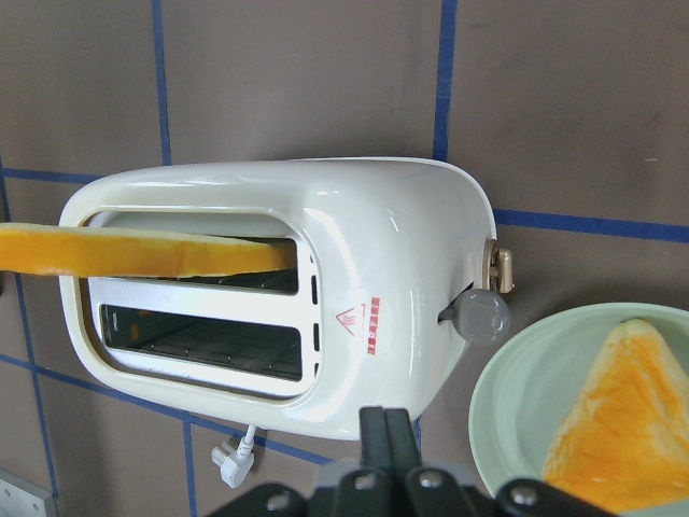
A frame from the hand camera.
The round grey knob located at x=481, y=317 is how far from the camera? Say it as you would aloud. Twenty-one centimetres.
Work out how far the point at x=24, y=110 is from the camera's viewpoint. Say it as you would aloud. Fifty-one centimetres.
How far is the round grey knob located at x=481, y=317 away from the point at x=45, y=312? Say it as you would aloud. Fifty-five centimetres.
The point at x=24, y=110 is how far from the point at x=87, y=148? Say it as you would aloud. Nine centimetres.
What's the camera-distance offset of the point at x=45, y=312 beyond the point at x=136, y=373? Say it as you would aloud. Thirty centimetres.
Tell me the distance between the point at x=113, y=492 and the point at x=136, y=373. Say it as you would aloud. Forty-three centimetres.
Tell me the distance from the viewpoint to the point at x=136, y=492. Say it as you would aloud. Fifty-nine centimetres.
